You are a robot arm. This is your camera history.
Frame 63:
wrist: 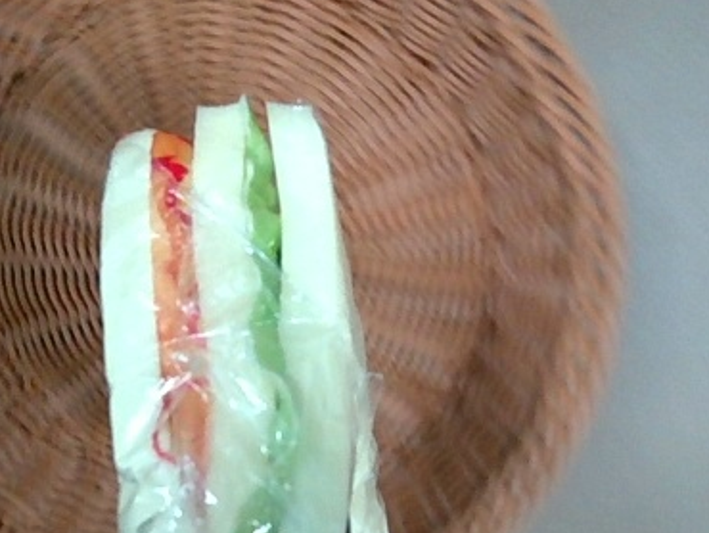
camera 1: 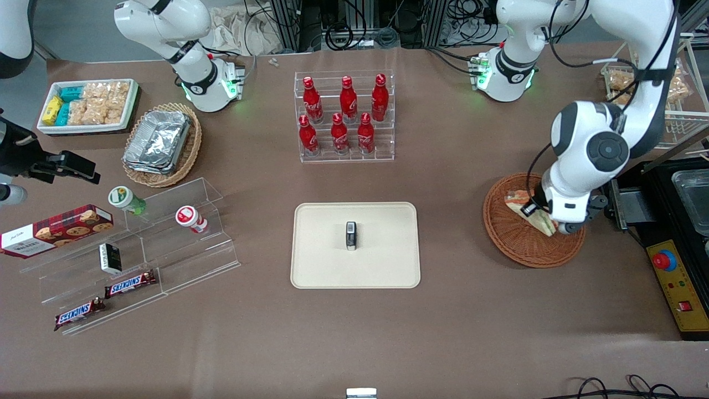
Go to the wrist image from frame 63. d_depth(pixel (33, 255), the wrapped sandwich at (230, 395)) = 180 millimetres
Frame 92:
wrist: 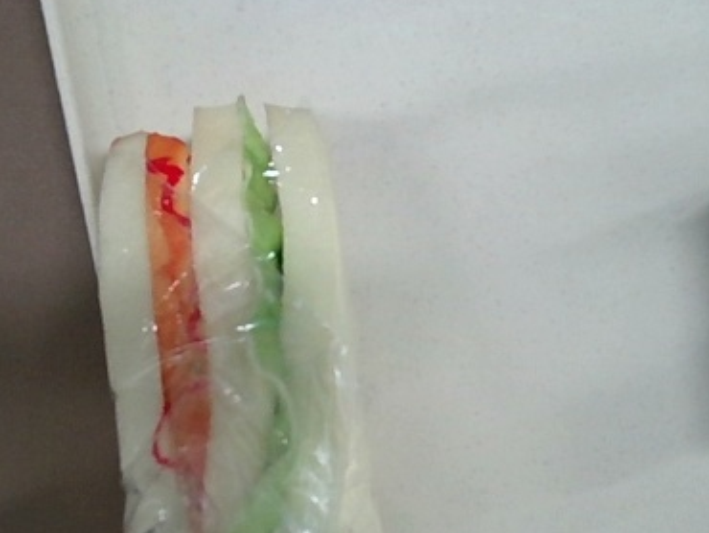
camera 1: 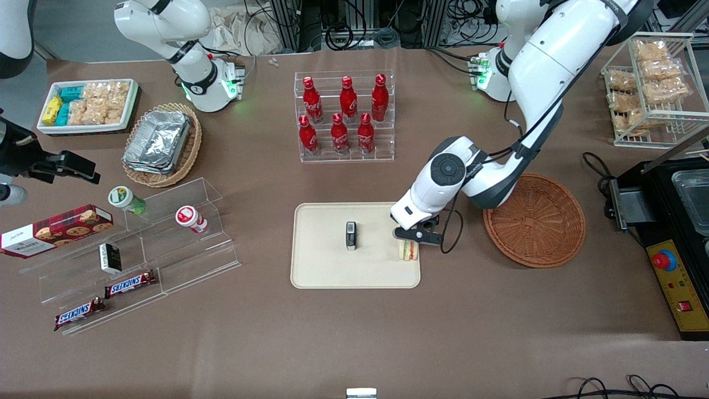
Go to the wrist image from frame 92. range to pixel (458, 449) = 222 millimetres
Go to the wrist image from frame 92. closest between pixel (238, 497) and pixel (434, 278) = pixel (238, 497)
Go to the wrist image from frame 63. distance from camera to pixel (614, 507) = 321 millimetres
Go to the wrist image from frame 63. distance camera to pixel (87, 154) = 305 millimetres
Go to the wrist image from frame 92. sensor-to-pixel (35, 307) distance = 204 millimetres
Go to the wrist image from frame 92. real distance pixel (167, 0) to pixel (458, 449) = 151 millimetres
